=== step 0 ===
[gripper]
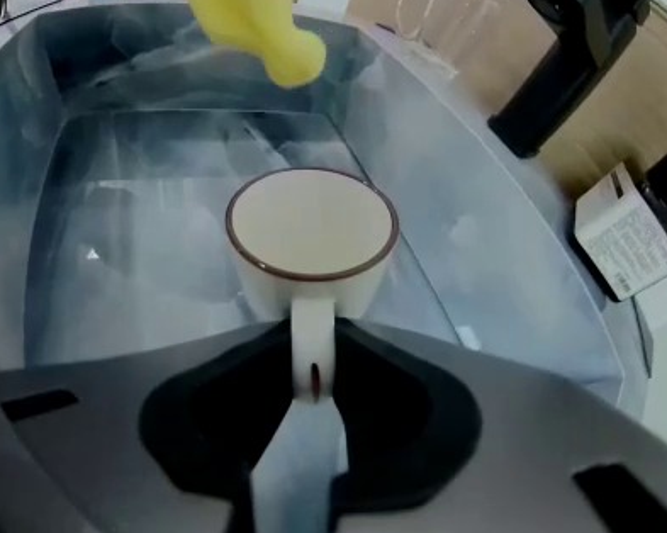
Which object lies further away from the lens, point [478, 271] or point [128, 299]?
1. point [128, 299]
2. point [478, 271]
2

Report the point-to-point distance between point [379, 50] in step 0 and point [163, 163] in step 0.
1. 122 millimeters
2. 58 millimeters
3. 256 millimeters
3

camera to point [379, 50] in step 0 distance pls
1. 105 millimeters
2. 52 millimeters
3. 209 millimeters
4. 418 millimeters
3

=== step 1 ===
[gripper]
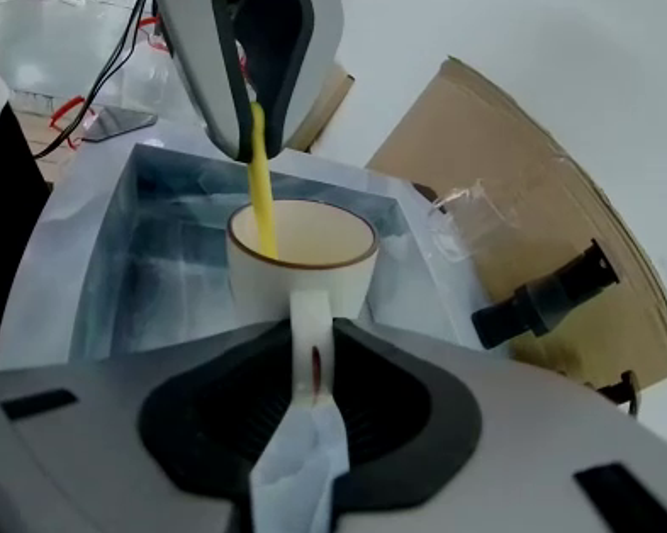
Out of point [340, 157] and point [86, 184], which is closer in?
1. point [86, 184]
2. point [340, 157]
1

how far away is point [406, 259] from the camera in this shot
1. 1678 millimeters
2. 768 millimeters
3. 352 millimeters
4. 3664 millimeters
3

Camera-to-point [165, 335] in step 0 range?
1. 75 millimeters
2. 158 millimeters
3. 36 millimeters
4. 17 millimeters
2

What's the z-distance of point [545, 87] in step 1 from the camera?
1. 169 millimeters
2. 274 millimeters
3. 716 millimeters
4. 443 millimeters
2

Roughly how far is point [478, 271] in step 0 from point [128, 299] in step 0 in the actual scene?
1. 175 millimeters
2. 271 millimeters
2

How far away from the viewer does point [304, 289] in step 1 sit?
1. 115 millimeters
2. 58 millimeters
1

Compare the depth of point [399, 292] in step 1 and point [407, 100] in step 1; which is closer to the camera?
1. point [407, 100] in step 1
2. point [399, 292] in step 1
2

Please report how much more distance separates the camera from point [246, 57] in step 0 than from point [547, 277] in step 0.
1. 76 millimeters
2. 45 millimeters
2

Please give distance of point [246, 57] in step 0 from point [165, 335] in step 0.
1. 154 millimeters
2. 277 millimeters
2

